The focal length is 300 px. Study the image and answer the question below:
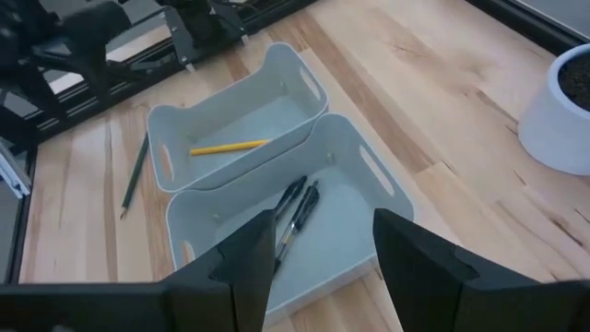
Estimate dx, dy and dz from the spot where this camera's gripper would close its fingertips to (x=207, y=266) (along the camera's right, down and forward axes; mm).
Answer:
(-30, 3, -44)

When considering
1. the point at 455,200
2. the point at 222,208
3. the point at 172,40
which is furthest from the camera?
the point at 172,40

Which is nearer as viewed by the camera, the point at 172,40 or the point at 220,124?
the point at 220,124

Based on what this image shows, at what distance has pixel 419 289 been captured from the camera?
7.4cm

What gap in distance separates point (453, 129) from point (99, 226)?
467mm

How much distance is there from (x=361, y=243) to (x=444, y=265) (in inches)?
9.54

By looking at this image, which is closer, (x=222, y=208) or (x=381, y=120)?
(x=222, y=208)

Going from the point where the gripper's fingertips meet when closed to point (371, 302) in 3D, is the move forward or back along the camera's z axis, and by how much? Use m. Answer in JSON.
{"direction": "forward", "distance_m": 0.165}

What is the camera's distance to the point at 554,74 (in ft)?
0.84

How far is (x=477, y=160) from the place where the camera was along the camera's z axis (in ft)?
1.03

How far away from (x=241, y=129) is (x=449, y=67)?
288mm

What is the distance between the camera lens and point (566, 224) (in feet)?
0.87

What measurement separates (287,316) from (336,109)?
10.10 inches

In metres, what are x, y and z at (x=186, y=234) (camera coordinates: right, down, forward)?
(-0.106, 0.064, 0.291)

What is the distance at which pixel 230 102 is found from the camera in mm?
408

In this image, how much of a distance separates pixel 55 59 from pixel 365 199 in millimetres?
356

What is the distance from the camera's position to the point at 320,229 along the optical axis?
317 mm

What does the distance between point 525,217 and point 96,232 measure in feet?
1.64

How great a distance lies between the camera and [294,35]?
0.50 metres

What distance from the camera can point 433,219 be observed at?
29.7cm

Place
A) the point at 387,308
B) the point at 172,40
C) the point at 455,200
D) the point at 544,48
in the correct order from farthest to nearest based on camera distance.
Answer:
the point at 172,40 > the point at 544,48 > the point at 455,200 > the point at 387,308

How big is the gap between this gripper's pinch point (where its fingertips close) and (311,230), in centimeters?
21.5

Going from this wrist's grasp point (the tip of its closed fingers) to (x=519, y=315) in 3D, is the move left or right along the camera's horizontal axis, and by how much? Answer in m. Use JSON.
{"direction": "right", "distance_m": 0.024}

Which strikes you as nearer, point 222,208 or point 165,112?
point 222,208

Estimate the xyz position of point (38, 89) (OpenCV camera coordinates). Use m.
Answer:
(-0.288, -0.088, 0.332)

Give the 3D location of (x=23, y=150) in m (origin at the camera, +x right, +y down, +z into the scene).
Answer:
(-0.472, -0.031, 0.514)

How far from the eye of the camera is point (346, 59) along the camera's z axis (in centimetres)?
44.3
